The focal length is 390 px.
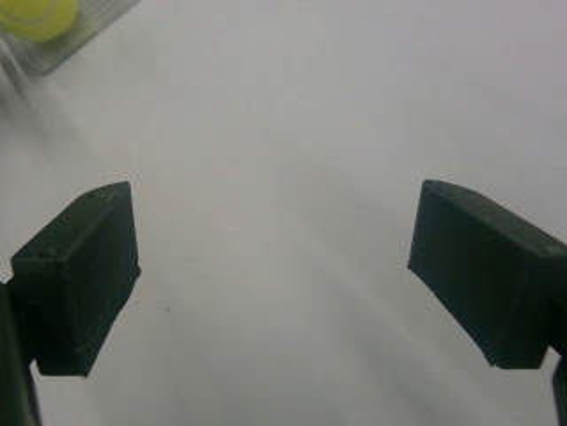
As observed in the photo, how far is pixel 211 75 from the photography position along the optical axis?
0.822 feet

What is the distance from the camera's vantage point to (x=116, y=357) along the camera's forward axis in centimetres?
18.4

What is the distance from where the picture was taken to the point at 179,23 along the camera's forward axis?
282mm

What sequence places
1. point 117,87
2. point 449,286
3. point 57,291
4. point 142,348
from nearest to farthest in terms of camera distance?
point 57,291
point 449,286
point 142,348
point 117,87

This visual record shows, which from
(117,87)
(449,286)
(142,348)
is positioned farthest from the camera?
(117,87)

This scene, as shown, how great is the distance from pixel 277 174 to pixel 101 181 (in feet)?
0.374

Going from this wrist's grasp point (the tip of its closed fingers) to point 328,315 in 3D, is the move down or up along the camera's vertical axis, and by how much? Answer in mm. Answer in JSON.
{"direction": "down", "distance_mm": 38}

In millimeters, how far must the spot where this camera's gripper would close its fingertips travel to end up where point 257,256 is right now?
80

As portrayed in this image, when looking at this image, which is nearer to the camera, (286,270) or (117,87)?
(286,270)

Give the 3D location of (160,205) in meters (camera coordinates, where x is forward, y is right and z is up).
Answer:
(0.216, -0.071, 0.005)

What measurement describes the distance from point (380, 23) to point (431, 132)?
3.32 inches

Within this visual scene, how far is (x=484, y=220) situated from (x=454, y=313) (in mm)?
23

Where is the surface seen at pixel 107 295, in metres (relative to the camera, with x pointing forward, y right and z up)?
(0.079, -0.038, -0.018)

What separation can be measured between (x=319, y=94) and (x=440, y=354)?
0.480 ft

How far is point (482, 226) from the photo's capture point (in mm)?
82

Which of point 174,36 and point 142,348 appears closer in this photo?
point 142,348

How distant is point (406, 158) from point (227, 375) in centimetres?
13.3

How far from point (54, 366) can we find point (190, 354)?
11.4 cm

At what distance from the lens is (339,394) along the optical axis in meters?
0.157

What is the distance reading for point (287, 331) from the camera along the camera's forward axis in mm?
172

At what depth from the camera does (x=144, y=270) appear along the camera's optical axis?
0.657ft

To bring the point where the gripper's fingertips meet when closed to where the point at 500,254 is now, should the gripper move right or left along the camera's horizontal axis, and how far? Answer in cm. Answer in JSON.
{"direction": "right", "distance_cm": 4.3}

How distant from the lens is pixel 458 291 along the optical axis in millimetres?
89

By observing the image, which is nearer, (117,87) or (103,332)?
(103,332)

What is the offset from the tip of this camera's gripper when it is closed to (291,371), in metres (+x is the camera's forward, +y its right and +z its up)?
(0.052, 0.005, -0.061)

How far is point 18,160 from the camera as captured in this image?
0.259 m

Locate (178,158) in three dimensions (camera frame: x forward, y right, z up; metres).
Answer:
(0.227, -0.064, 0.033)
